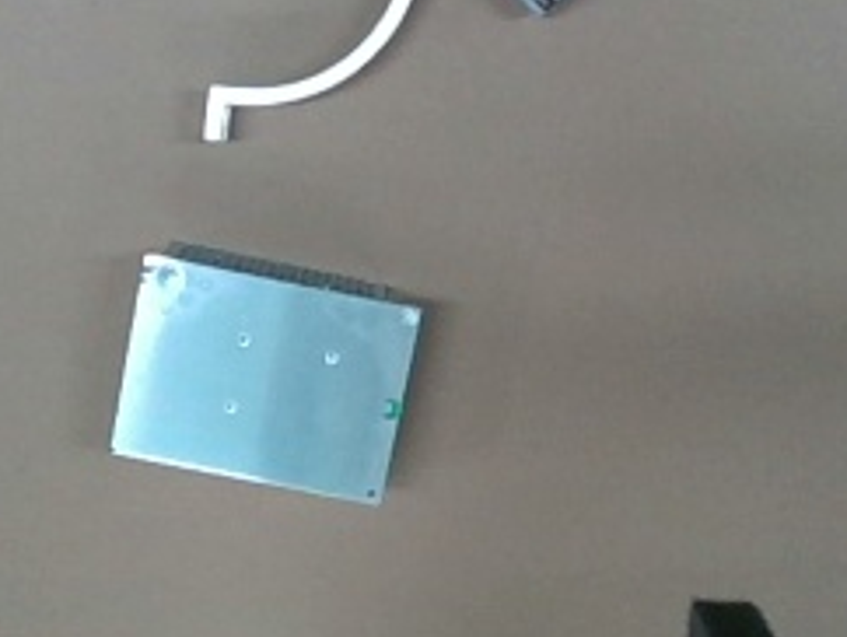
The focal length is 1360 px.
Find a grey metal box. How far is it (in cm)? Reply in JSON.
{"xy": [264, 365], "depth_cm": 63.3}
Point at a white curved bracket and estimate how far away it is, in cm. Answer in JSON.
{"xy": [225, 96], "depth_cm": 62.8}
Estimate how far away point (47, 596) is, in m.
0.688
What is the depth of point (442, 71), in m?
0.650
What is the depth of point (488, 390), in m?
0.671
